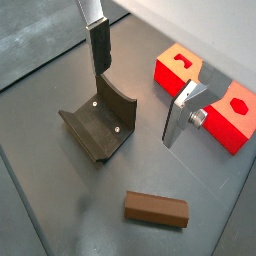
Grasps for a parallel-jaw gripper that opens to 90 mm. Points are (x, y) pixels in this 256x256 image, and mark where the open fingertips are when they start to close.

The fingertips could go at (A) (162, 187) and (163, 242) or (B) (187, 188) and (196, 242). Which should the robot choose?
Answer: A

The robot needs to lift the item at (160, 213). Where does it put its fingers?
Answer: [[153, 234], [154, 191]]

